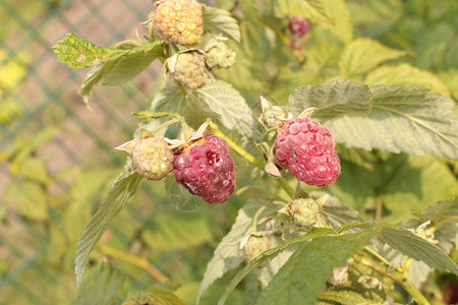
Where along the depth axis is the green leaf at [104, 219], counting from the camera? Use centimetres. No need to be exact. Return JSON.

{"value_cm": 22}

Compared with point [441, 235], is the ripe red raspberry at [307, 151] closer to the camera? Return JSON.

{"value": true}

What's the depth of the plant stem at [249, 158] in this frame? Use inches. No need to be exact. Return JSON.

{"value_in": 9}

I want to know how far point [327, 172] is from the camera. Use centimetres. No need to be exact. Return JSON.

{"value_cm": 22}

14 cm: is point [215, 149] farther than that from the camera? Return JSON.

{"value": true}

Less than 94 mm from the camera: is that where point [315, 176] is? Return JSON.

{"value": false}

